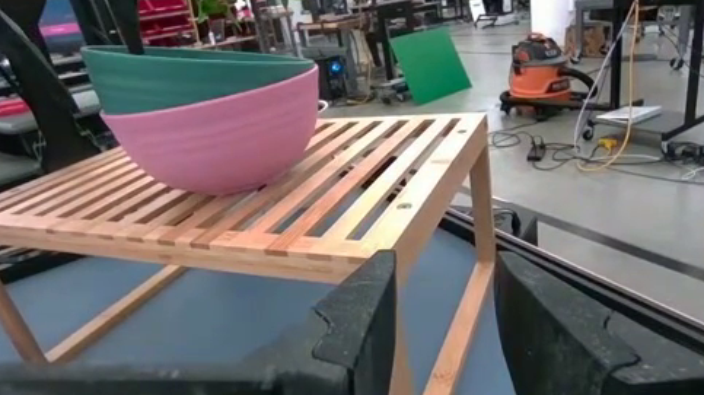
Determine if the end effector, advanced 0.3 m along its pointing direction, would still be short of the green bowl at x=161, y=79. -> no
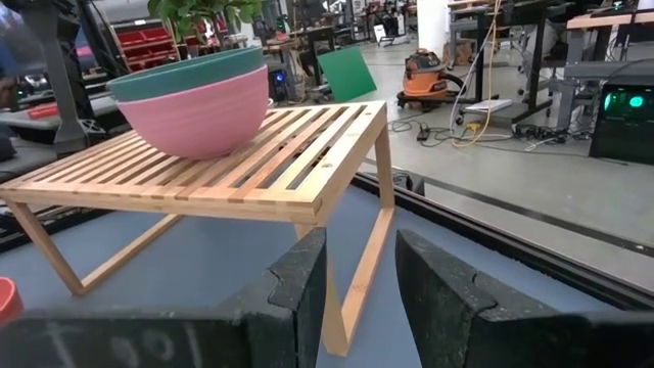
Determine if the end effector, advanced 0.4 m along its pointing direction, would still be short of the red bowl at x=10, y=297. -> no
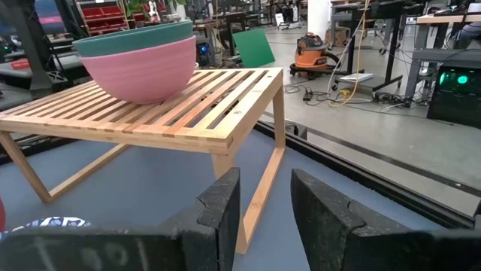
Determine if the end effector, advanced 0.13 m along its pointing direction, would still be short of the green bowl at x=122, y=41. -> yes
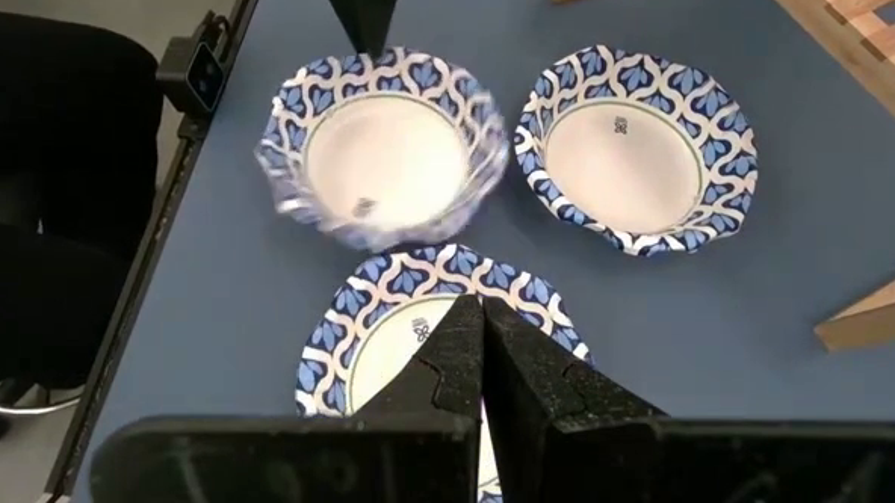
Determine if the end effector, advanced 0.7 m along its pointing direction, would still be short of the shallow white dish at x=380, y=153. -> no
